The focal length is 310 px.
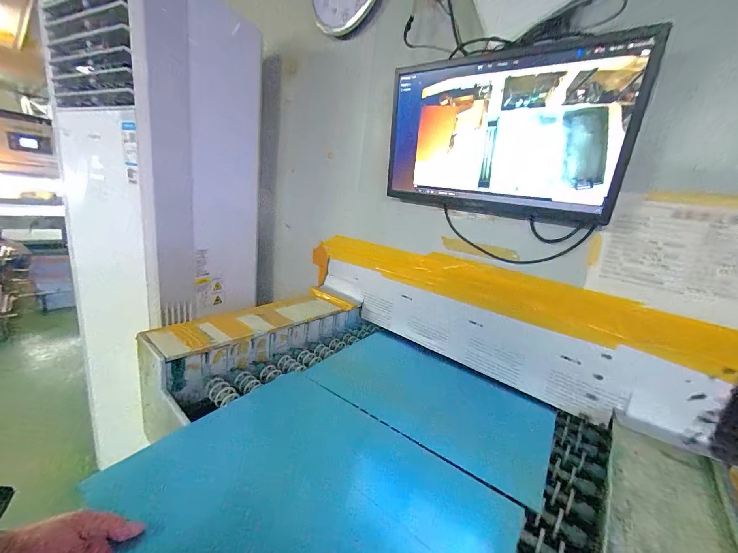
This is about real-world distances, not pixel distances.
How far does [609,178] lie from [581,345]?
0.34 m

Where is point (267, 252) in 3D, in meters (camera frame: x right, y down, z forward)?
(-0.447, -0.104, 1.367)

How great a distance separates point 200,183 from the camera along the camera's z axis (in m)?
1.39

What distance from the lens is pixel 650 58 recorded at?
0.48 m

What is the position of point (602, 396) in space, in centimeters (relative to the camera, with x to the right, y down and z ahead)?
(48.2, 24.7, 64.0)

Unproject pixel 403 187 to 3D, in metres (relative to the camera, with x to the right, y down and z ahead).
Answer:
(0.095, -0.241, 0.841)

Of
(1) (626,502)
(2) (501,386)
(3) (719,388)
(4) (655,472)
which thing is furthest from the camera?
(2) (501,386)

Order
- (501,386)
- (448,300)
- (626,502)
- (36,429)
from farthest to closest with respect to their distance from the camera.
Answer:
(36,429)
(448,300)
(501,386)
(626,502)

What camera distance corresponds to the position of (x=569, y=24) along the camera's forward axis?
591 mm

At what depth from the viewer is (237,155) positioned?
4.306 feet

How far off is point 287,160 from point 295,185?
97 mm

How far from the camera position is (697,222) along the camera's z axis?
530mm

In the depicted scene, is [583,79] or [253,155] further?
[253,155]

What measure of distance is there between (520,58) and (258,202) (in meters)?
1.04

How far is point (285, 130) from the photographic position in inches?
47.14

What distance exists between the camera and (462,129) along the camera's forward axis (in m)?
0.71

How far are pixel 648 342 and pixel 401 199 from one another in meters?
0.62

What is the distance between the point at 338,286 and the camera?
1.07m

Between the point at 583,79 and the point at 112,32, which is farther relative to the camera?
the point at 112,32

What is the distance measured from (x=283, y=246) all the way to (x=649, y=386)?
1219 millimetres

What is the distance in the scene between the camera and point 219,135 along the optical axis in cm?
134.8

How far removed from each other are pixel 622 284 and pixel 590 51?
0.42 meters

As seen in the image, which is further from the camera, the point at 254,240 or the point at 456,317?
the point at 254,240
